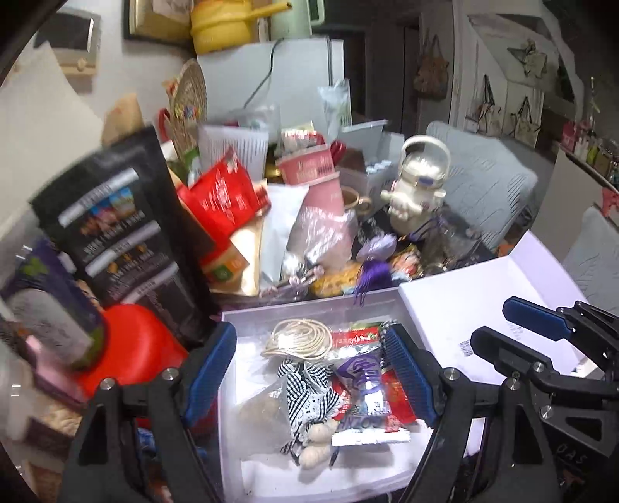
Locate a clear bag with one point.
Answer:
(300,340)

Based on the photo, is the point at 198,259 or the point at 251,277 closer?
the point at 198,259

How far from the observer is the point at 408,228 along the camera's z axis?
1.326 feet

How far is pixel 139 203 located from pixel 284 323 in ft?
0.682

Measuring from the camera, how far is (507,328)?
0.205 metres

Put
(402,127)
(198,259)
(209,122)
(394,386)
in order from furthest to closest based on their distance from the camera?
(402,127) > (209,122) > (198,259) > (394,386)

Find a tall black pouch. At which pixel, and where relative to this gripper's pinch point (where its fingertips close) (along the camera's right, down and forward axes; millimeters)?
(127, 232), offset (-162, -61, 37)

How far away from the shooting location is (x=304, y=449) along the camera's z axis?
0.163 metres

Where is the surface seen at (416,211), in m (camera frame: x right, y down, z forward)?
(0.182, -0.085, 0.364)

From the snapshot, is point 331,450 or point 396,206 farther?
point 396,206

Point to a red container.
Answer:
(131, 348)

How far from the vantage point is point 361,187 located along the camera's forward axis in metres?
0.440

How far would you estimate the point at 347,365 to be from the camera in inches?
8.58

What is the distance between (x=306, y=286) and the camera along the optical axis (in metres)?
0.279

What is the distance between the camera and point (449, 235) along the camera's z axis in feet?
0.980

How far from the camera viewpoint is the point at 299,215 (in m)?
0.295

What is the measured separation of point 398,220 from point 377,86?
10.987ft

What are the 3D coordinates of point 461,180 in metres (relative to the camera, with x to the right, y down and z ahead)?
(0.434, -0.230, 0.543)

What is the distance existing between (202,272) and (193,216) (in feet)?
0.225

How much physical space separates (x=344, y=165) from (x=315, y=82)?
0.486 metres
